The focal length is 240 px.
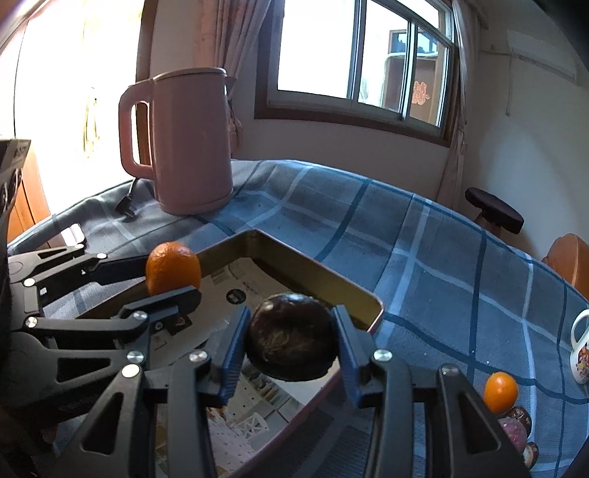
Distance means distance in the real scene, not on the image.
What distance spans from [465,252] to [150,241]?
42.8 cm

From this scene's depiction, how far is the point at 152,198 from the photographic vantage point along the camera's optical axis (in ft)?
1.248

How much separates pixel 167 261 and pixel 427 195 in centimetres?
234.9

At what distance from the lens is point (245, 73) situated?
0.840m

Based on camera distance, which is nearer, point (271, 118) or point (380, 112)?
point (271, 118)

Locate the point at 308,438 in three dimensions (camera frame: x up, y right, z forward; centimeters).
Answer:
(-12.8, 1.0, 10.9)

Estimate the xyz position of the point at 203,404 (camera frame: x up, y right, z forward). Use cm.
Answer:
(-5.2, -2.9, 5.6)

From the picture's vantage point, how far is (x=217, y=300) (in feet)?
0.665

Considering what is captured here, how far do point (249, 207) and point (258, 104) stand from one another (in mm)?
858

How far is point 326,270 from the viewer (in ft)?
0.615

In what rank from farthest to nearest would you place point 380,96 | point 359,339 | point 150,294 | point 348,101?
point 380,96 → point 348,101 → point 150,294 → point 359,339

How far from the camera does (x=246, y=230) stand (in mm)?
227

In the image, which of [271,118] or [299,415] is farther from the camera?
[271,118]

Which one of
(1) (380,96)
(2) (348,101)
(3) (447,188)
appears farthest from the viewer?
(3) (447,188)

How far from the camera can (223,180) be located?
362mm

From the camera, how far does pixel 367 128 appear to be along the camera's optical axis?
4.313 feet

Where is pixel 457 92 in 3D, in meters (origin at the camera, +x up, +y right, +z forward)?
(1.389, 1.520, 1.451)

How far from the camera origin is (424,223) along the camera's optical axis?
29.7cm

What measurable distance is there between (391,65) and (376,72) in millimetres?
184

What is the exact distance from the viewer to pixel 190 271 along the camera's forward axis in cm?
13.8

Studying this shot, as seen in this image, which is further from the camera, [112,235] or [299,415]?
[112,235]

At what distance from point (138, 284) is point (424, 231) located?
1.104ft

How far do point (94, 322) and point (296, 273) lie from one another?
6.78 inches
